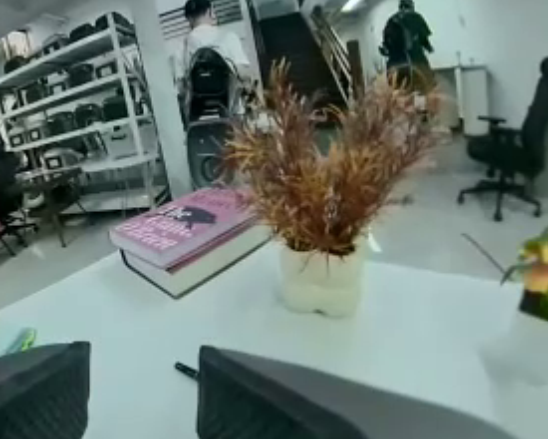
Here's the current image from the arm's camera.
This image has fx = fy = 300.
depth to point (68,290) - 41.0 centimeters.
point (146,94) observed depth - 272.1 centimeters.
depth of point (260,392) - 8.3 centimeters.
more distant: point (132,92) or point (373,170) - Point (132,92).
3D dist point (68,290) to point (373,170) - 46.3 centimeters.
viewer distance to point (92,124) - 248.6 centimeters.
